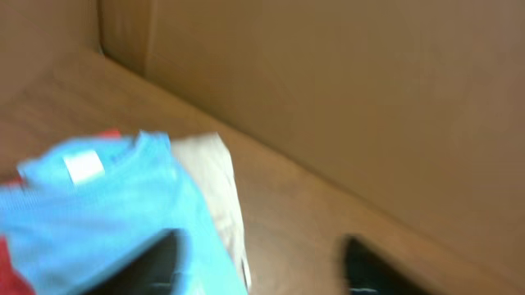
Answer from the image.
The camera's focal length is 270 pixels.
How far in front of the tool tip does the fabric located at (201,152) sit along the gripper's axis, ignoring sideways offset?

Still 10.7 inches.

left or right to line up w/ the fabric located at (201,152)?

Hmm, left.

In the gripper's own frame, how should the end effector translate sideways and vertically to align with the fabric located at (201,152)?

Move the gripper 3.5 inches to the left and 4.1 inches down.

